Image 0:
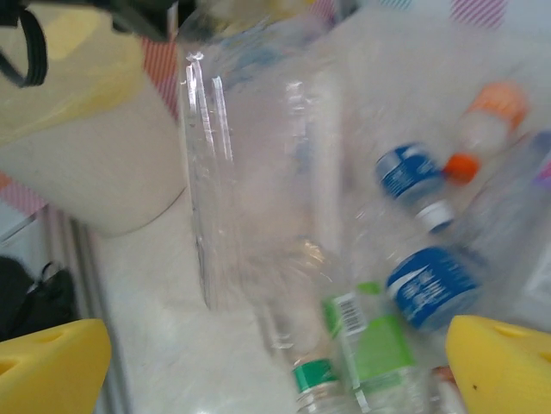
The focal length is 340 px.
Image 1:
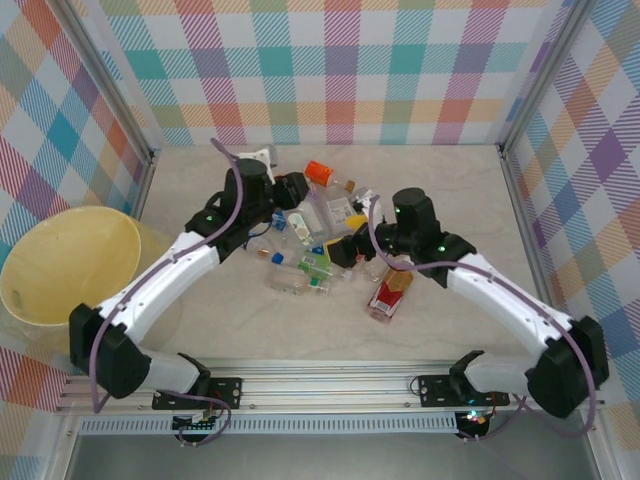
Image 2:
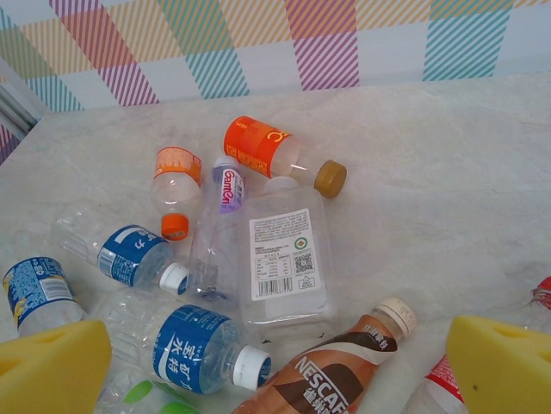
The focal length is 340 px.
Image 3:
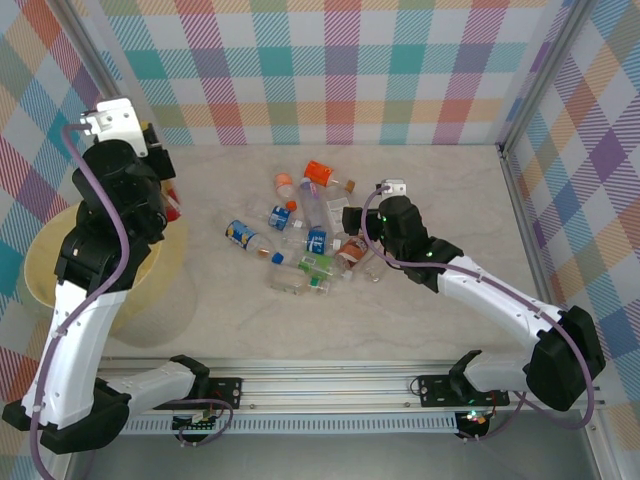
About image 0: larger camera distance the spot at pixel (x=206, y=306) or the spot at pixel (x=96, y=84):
the spot at pixel (x=206, y=306)
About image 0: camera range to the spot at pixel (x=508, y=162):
330 mm
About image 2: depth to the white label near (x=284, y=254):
305 mm
